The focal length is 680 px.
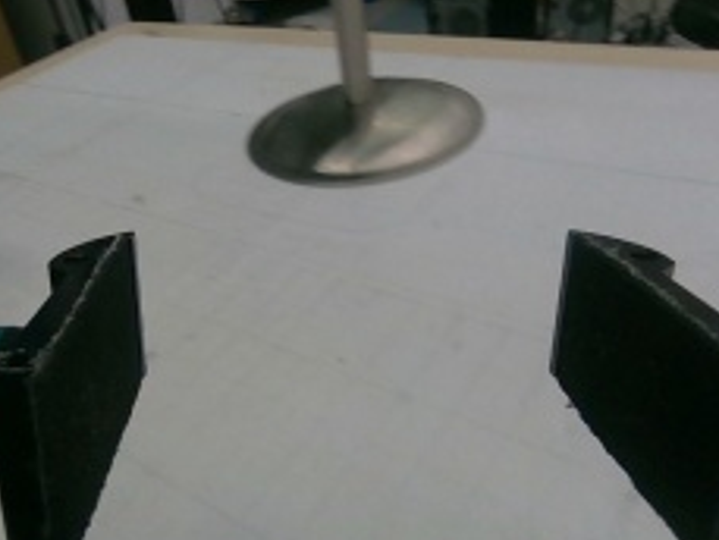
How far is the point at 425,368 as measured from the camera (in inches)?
10.28

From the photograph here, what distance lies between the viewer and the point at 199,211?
375 millimetres

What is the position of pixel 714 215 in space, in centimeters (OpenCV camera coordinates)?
(15.4, -2.5, 31.9)

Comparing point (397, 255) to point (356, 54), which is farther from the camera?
point (356, 54)

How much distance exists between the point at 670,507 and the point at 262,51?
558mm

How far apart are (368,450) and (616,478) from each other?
0.08m

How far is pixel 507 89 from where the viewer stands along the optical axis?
453 millimetres

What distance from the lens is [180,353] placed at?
282 millimetres

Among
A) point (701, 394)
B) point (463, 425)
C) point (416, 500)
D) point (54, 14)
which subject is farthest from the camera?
point (54, 14)

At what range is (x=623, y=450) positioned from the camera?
0.313 feet

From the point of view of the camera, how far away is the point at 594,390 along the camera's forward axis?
0.10 m

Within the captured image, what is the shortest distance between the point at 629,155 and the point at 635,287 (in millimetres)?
303

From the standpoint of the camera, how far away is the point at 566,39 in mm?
1776

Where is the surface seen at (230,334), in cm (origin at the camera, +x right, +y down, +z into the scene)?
(-5.6, 2.7, 28.9)

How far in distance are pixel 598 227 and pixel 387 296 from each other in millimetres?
102

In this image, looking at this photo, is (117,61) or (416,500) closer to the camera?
(416,500)

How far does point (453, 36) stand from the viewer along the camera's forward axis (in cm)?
176.6

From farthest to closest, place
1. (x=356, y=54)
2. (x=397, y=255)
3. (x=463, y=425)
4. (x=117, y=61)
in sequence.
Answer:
(x=117, y=61) > (x=356, y=54) > (x=397, y=255) > (x=463, y=425)

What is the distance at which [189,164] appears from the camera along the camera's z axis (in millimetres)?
423

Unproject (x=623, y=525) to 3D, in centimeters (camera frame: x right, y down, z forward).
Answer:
(7.4, 7.2, 20.4)

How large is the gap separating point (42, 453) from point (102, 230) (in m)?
0.33

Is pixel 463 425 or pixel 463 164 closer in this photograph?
pixel 463 425

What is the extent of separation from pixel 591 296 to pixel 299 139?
13.18 inches
